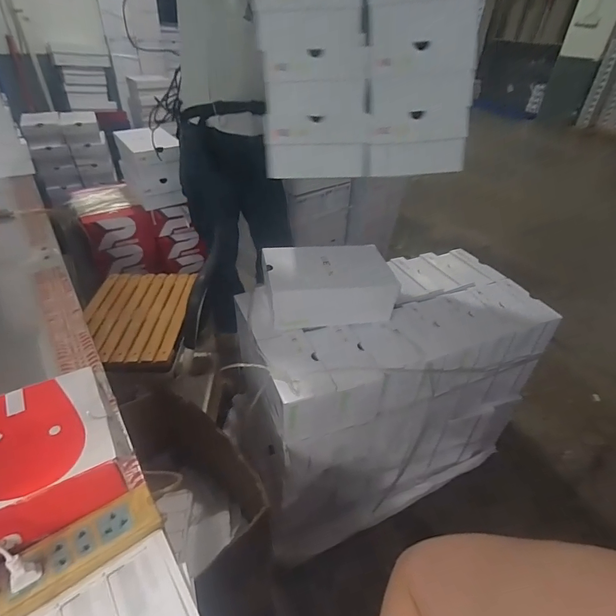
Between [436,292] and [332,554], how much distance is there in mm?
784

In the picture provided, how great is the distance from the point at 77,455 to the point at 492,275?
1.14 metres

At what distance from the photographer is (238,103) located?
114.8cm

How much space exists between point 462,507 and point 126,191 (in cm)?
172.1

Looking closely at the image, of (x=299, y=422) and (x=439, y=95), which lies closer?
(x=439, y=95)

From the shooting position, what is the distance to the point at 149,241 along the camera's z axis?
62.11 inches

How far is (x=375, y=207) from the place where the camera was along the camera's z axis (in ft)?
6.58

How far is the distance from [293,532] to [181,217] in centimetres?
117.0

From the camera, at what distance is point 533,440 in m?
1.46

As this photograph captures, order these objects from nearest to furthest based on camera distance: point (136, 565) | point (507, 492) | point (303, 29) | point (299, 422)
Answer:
point (136, 565), point (303, 29), point (299, 422), point (507, 492)

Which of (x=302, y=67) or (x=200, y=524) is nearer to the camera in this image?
(x=302, y=67)

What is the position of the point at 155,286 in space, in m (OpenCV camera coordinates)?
(-0.441, -0.063, 1.122)

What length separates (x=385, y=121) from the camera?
27.83 inches

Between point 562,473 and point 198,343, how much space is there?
1482 mm

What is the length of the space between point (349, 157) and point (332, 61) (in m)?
0.16

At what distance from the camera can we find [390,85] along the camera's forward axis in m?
0.69

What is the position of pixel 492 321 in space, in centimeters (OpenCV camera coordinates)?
(47.6, 3.4, 100.0)

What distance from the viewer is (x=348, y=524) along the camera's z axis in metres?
1.10

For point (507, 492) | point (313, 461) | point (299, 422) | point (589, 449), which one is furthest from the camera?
point (589, 449)

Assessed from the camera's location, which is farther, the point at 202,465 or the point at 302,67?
the point at 202,465

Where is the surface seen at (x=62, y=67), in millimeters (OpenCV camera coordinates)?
(-1415, -1386, 2225)

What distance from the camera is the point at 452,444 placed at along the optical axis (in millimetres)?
1195

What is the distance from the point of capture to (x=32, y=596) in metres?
0.37
